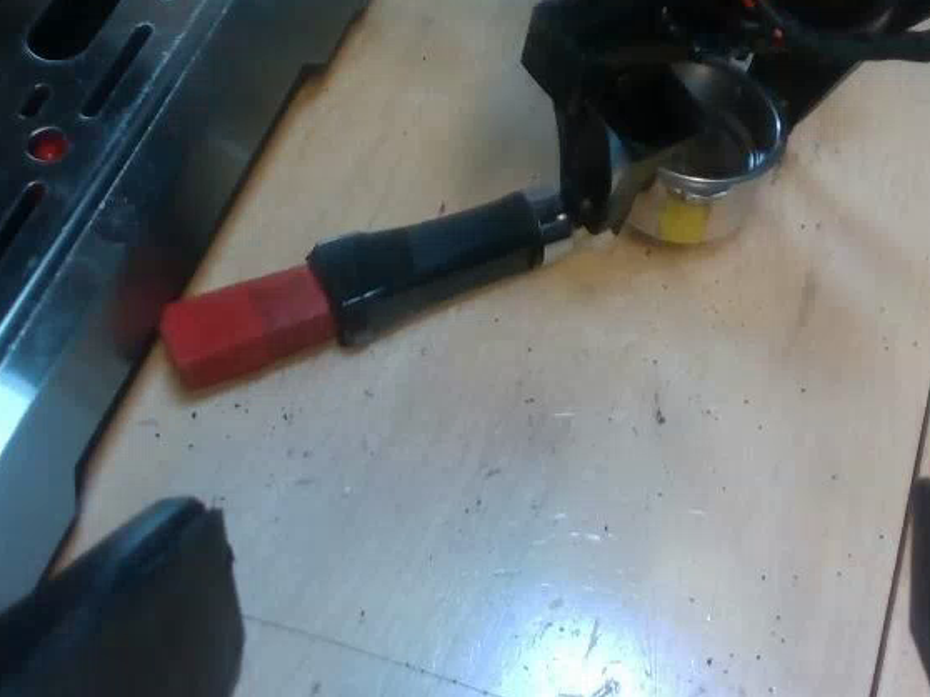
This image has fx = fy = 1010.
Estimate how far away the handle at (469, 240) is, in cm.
31.9
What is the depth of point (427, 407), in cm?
31.5
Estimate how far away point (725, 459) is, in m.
0.316
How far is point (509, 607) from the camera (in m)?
0.290
